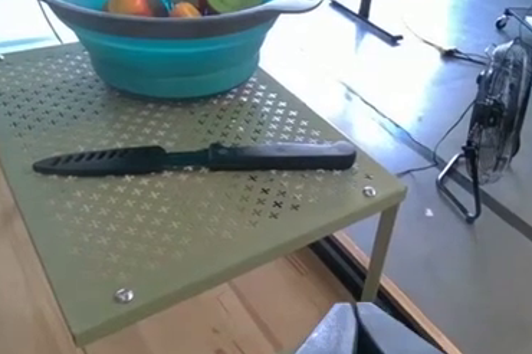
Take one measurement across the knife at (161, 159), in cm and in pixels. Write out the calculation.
Real size: about 21.6 cm
Endpoints: (35, 163), (355, 153)
Apparent size = sqrt((355 - 35)^2 + (163 - 153)^2) = 320 px
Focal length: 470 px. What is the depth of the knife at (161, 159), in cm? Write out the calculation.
Distance = focal length * real size / apparent size = 470 * 21.6 / 320 = 31.7 cm
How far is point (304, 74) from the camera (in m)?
2.612
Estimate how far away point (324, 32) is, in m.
3.066
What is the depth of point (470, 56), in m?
2.984
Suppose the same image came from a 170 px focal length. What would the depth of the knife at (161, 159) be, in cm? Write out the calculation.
Distance = focal length * real size / apparent size = 170 * 21.6 / 320 = 11.5 cm
